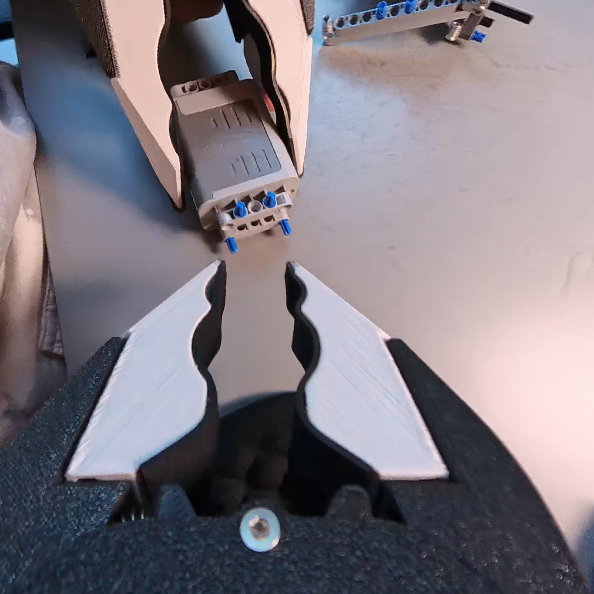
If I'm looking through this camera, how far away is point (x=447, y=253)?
22 cm
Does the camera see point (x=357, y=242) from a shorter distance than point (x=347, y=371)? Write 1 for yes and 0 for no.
0
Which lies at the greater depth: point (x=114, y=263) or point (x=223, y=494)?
point (x=114, y=263)
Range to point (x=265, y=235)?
21 cm
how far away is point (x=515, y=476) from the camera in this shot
7 cm
